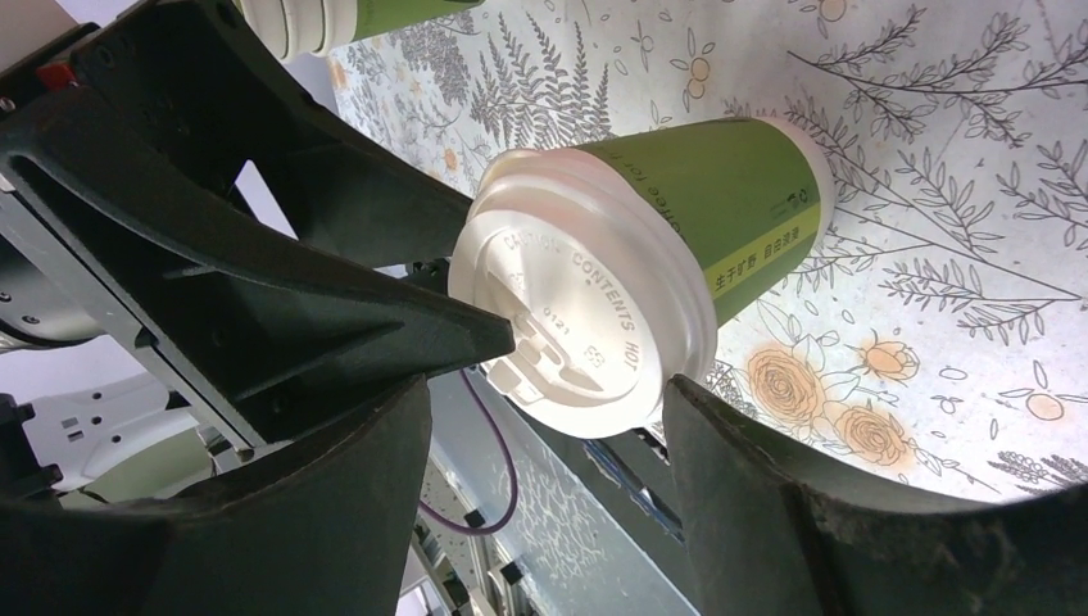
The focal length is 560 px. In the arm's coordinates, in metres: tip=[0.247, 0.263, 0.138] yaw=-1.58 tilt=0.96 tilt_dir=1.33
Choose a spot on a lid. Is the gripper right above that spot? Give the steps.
Lid: at (565, 268)
Where the gripper would land: (590, 359)
Gap right in the picture ~ -0.009 m
Gap up in the picture ~ 0.027 m
Picture right, in the arm's axes = (cos(yaw), sin(yaw)) = (cos(-1.58), sin(-1.58)) = (-0.009, -1.000)
Picture up, in the arm's axes = (-sin(yaw), cos(yaw)) = (1.000, -0.009)
Move = gap right * picture right + gap up * picture up = -0.009 * (-0.009, -1.000) + 0.027 * (1.000, -0.009) = (0.027, 0.009) m
Goal = tip + move = (0.247, 0.263) + (0.027, 0.009) = (0.274, 0.272) m
Distance to move = sqrt(0.027**2 + 0.009**2) = 0.028 m
Lined up (within 0.02 m)? 0.028 >= 0.02, so no
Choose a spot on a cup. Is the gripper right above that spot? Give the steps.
Cup: at (633, 234)
Where the gripper would land: (590, 359)
Gap right in the picture ~ 0.003 m
Gap up in the picture ~ 0.039 m
Picture right, in the arm's axes = (cos(yaw), sin(yaw)) = (cos(-1.58), sin(-1.58)) = (-0.009, -1.000)
Picture up, in the arm's axes = (-sin(yaw), cos(yaw)) = (1.000, -0.009)
Move = gap right * picture right + gap up * picture up = 0.003 * (-0.009, -1.000) + 0.039 * (1.000, -0.009) = (0.039, -0.003) m
Goal = tip + move = (0.247, 0.263) + (0.039, -0.003) = (0.286, 0.260) m
Distance to move = sqrt(0.039**2 + (-0.003)**2) = 0.039 m
Lined up (within 0.02 m)? 0.039 >= 0.02, so no
